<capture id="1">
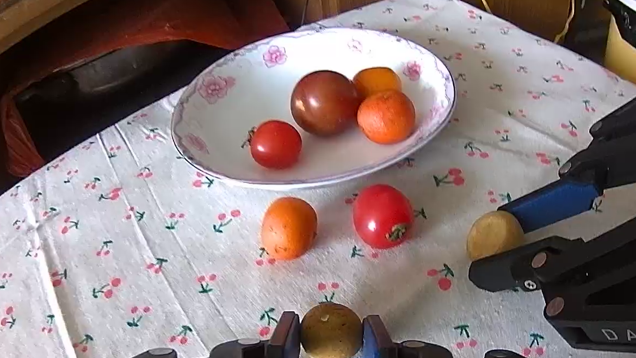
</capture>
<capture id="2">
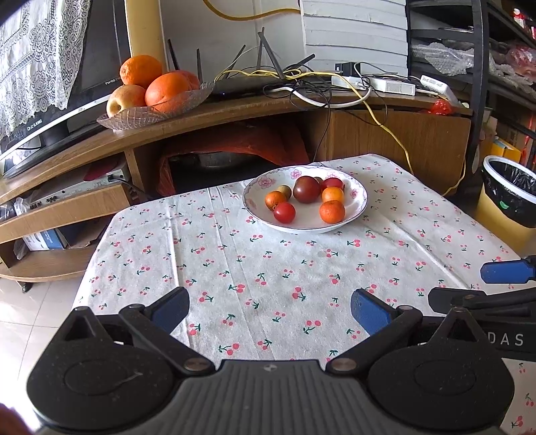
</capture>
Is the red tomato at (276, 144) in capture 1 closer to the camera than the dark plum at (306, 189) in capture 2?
Yep
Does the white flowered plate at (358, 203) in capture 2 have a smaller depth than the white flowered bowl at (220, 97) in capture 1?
Nope
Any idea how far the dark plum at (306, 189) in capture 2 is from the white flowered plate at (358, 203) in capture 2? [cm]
7.9
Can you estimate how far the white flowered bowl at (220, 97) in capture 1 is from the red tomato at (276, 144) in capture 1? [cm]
9.0
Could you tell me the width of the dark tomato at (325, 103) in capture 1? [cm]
3.9
